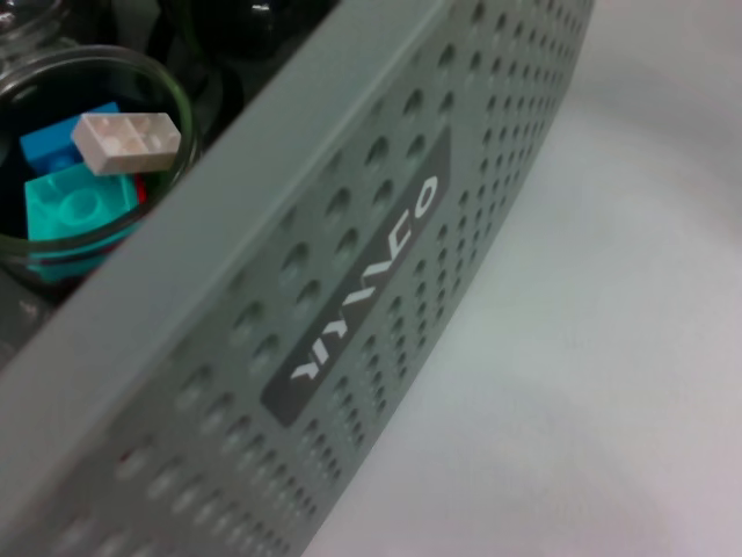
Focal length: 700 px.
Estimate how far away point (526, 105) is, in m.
0.179
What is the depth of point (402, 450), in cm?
20.8
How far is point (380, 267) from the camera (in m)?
0.127
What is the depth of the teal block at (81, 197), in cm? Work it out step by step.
Physical span ~ 3.4 cm
Endpoints: (27, 216), (133, 181)
Span in the image = sqrt((133 - 27)**2 + (216 - 181)**2) = 112 px
Depth = focal length * physical span / span in the image = 700 * 3.4 / 112 = 21.2 cm
